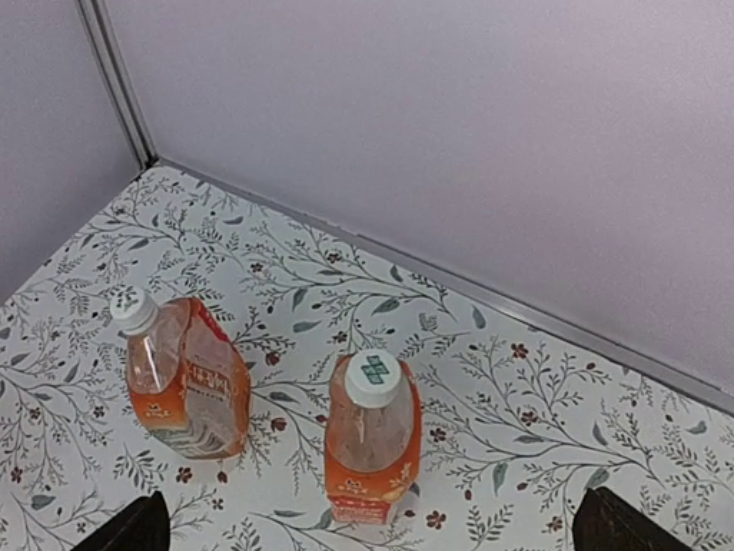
When the bottle located at (186, 375) is spotted before the white cap located at (374, 372) during a straight side-to-side glance across the photo, toward which side, right or left, is the glance moving?
Answer: right
Should a gripper that must stay clear of the white cap located at (374, 372) avoid moving right from the bottle located at (186, 375), as seen by the camera?
Answer: yes
